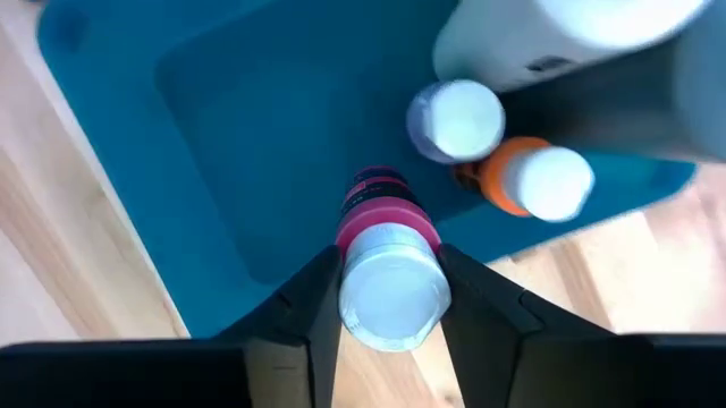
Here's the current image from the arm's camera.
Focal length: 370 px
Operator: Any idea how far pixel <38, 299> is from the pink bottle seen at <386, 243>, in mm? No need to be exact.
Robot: 287 mm or so.
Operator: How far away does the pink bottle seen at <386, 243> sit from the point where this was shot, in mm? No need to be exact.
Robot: 89 mm, roughly.
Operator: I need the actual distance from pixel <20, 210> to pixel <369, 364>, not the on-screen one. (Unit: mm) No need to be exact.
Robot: roughly 255 mm
